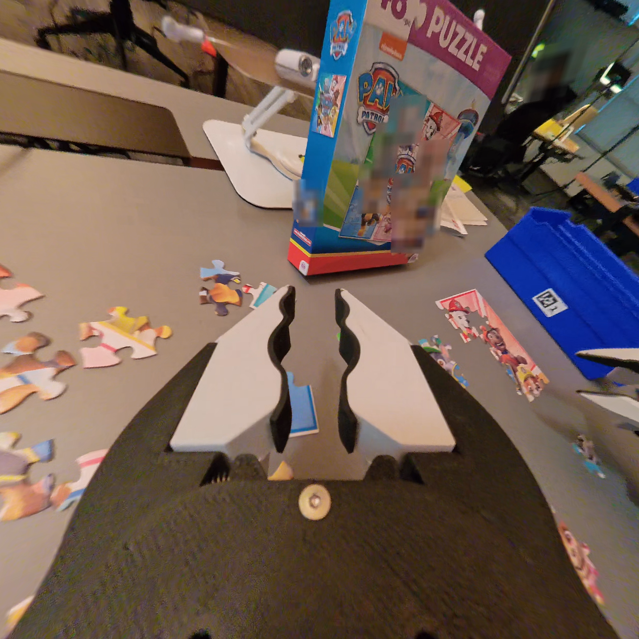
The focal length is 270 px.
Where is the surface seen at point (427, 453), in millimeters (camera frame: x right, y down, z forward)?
(25, 31, 63)

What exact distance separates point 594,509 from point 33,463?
0.485 meters

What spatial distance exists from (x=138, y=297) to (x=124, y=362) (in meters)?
0.053

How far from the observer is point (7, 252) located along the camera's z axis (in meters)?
0.183

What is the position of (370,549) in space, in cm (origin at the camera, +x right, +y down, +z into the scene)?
(0.8, 3.8, 4.4)

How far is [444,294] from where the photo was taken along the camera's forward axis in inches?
15.30

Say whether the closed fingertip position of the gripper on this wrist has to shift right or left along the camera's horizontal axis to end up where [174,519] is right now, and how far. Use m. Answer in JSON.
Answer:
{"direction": "left", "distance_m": 0.026}

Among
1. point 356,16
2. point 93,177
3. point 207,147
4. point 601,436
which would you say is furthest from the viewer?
point 601,436

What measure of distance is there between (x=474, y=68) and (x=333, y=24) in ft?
0.444

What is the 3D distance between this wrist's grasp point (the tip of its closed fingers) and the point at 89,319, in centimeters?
16.1

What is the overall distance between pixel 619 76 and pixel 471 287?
408.4cm

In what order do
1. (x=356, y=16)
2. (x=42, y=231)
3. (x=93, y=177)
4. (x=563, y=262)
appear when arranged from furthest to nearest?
(x=563, y=262)
(x=93, y=177)
(x=42, y=231)
(x=356, y=16)

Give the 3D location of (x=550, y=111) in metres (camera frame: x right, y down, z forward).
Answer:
(1.562, -1.403, 1.809)

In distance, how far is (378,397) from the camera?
7.6 cm

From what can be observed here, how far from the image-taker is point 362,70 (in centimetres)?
18.3

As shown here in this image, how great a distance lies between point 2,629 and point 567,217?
848 mm

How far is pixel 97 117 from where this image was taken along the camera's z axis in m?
0.282

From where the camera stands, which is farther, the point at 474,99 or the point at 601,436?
the point at 601,436

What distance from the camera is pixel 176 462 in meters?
0.060

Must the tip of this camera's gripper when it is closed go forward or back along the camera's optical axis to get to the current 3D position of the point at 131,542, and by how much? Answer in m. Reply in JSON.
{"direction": "back", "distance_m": 0.108}

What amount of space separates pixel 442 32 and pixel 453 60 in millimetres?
25

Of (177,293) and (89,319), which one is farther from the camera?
(177,293)

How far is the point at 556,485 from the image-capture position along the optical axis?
282 mm

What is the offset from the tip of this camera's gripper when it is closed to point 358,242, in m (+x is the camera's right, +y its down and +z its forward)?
(0.041, -0.067, 0.129)

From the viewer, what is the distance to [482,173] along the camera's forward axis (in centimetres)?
227.1

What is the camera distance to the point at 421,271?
1.292 feet

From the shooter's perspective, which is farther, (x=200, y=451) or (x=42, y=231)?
(x=42, y=231)
